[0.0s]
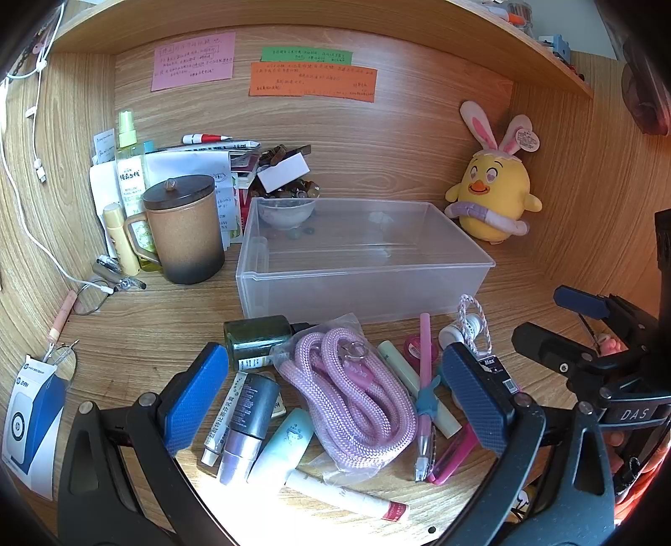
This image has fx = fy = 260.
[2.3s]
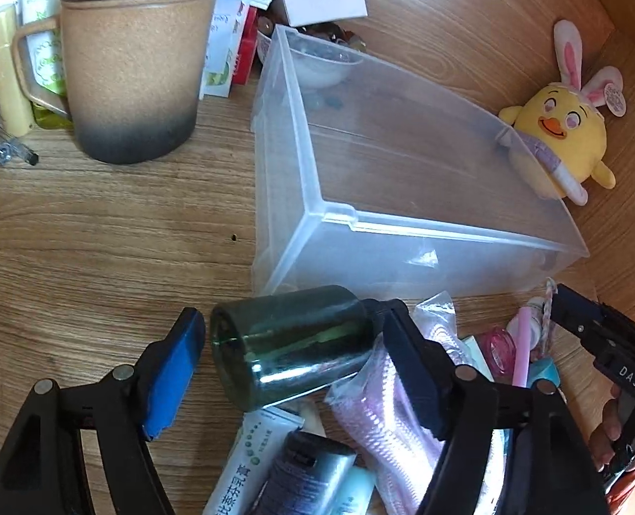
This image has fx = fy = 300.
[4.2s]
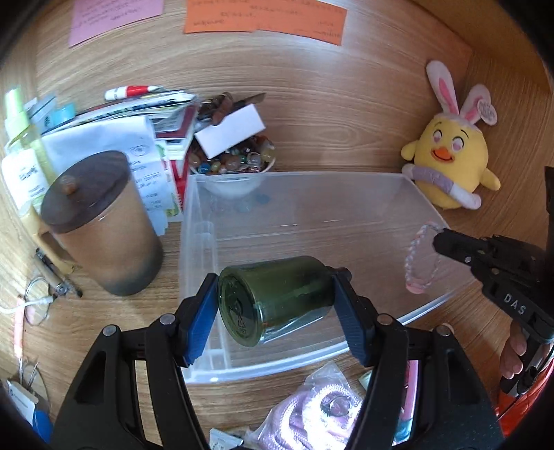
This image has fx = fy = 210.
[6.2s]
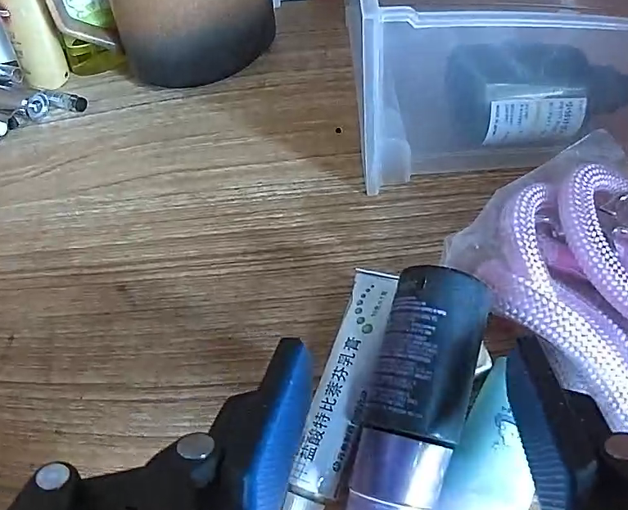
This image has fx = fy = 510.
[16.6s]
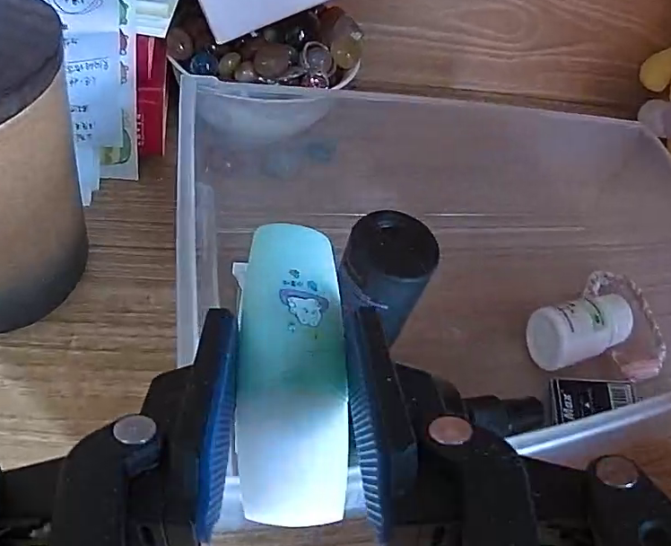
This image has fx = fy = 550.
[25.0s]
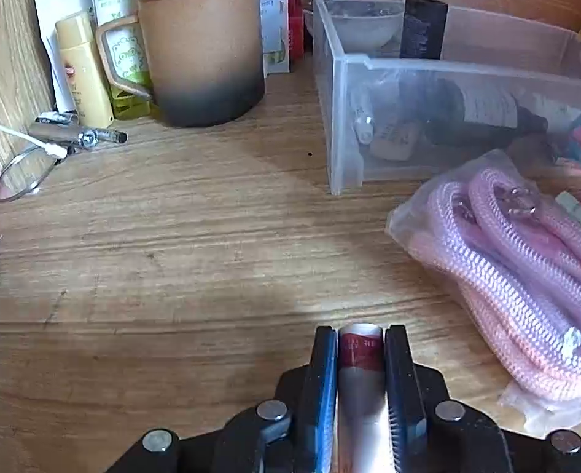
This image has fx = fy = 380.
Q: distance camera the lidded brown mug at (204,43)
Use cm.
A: I'd say 21.7 cm.
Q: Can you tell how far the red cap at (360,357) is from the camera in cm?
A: 10.4 cm or so.
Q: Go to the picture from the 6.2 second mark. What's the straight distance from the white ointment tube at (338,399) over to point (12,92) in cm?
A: Straight line: 26.6 cm.
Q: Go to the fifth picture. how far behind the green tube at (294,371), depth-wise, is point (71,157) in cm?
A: That's about 6.9 cm.
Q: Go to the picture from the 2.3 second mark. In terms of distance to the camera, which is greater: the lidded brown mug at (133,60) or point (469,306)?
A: It would be point (469,306).
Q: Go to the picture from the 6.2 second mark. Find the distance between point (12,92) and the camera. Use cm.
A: Estimated at 25.6 cm.
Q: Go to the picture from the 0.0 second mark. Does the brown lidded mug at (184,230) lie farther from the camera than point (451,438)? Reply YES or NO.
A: YES
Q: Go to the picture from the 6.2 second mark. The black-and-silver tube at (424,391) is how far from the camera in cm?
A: Looks like 11.2 cm.
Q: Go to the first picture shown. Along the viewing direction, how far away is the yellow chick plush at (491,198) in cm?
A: About 37.3 cm from the camera.
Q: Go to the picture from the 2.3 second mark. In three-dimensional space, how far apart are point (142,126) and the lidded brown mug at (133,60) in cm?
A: The distance is about 4.1 cm.
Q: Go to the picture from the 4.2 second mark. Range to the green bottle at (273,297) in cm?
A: It's roughly 9.2 cm from the lens.
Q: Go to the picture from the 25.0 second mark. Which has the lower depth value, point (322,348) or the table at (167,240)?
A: Point (322,348) is closer.
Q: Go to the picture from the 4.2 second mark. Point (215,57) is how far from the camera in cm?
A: Maybe 19.8 cm.
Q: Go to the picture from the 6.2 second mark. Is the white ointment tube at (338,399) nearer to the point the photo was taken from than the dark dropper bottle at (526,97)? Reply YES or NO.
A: YES
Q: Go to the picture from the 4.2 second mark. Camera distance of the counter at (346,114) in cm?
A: Approximately 29.9 cm.
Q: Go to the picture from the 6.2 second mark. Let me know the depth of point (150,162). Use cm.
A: Approximately 22.0 cm.
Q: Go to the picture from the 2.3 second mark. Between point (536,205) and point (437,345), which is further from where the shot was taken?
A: That's point (536,205).
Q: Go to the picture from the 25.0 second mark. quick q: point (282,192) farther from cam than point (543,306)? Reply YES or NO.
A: YES
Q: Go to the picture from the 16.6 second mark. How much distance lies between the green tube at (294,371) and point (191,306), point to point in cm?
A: 4.3 cm or so.
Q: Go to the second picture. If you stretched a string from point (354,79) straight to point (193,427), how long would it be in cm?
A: About 24.5 cm, straight-line.
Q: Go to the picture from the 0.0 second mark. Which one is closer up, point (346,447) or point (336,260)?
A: Point (346,447) is closest.
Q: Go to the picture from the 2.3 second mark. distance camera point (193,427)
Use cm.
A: Around 10.3 cm.
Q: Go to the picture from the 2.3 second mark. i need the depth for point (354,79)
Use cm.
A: About 20.4 cm from the camera.
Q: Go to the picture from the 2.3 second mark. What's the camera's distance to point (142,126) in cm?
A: Estimated at 13.0 cm.
